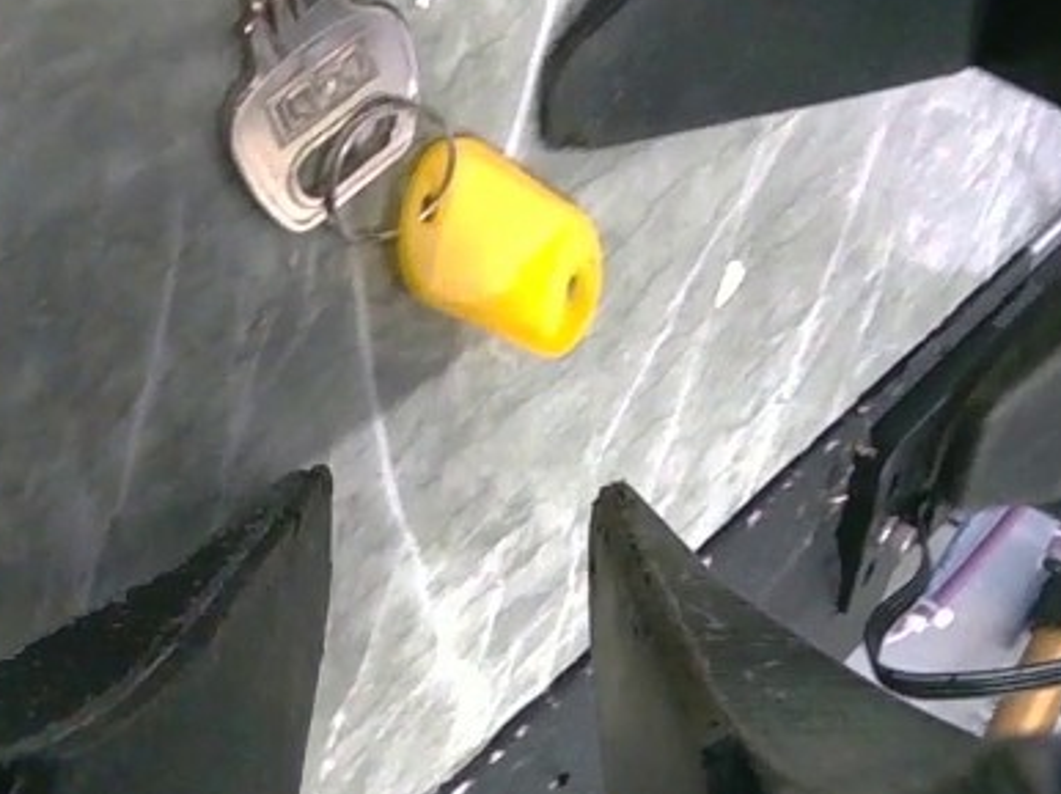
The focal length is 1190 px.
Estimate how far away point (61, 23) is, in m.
0.104
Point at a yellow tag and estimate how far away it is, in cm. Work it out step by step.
Location: (504, 254)
Edges: (468, 320), (531, 177)
Apparent size = √((531 - 468)² + (320 - 177)²) = 156 px
Physical size ≈ 2.1 cm
Depth = focal length × physical size / apparent size = 1190 × 2.1 / 156 = 16.0 cm
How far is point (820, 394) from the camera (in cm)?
29.4
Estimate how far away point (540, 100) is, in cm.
16.1
